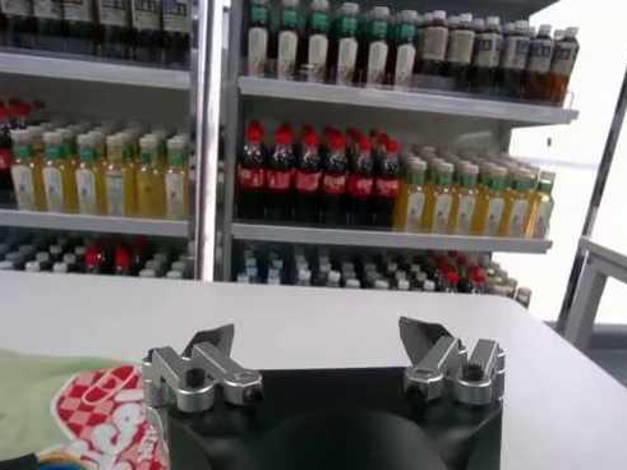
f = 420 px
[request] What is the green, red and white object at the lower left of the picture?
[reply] A printed snack packet
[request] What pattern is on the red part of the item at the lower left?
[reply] A checkered pattern
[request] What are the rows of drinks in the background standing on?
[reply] Shelves
[request] depth from camera for the spot at pixel x=528, y=242
Use inches. Roughly is fine. Reply in plain English.
[reply] The depth is 46 inches.
